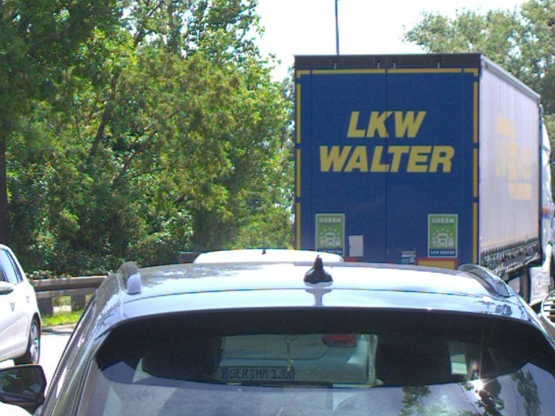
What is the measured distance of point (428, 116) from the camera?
32615mm

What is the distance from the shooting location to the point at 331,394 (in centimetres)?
546

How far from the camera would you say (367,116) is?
3273 centimetres

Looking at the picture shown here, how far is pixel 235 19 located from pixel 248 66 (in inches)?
82.4

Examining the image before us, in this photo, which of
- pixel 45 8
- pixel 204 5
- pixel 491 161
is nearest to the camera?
pixel 491 161

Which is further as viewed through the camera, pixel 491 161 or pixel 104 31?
pixel 104 31

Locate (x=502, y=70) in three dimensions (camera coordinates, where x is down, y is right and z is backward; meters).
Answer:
(-1.82, 3.00, -32.06)

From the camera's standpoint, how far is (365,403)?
17.9ft

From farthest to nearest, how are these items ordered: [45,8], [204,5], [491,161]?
[204,5] > [45,8] > [491,161]

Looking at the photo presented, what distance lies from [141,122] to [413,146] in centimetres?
2361

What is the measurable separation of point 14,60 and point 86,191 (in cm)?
1516

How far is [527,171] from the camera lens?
37055mm

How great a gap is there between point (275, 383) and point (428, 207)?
2740 centimetres

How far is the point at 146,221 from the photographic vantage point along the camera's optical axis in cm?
5691

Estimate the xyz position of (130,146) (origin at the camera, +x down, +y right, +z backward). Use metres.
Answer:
(-1.43, -3.47, -56.02)

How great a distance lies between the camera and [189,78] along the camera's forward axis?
58109mm

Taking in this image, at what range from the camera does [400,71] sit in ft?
107

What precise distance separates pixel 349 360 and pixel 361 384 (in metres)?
0.34

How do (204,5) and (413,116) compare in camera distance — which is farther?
(204,5)

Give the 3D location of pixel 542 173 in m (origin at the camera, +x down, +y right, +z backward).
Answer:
(-0.56, 4.42, -40.15)

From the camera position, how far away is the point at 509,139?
1328 inches

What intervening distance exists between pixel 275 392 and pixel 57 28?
1340 inches

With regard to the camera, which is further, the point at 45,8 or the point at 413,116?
the point at 45,8
